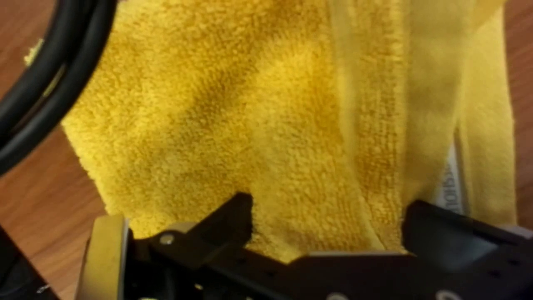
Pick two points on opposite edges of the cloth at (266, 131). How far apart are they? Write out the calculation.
Actual span: about 20.0 cm
Edge pixels: (64, 131), (513, 131)
Span in pixels = 513 - 64 = 449 px
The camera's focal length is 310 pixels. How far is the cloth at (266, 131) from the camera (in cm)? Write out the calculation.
Depth = focal length * actual span / span in pixels = 310 * 20.0 / 449 = 13.8 cm
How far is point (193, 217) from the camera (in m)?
0.153
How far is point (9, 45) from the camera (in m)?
0.152
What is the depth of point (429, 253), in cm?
12.5
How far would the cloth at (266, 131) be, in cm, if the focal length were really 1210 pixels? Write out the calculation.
Depth = focal length * actual span / span in pixels = 1210 * 20.0 / 449 = 53.9 cm
